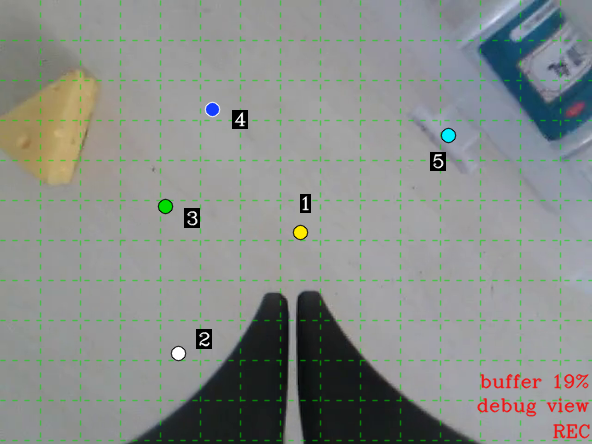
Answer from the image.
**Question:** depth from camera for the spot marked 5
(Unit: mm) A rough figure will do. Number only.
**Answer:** 320

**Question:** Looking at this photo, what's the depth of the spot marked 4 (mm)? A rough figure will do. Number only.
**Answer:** 317

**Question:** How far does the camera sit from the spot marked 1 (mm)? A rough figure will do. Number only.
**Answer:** 315

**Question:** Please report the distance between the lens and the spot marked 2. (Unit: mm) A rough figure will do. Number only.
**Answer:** 310

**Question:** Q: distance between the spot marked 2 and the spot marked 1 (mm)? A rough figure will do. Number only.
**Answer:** 116

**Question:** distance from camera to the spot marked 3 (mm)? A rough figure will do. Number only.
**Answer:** 314

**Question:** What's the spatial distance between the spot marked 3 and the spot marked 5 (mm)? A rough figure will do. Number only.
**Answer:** 203

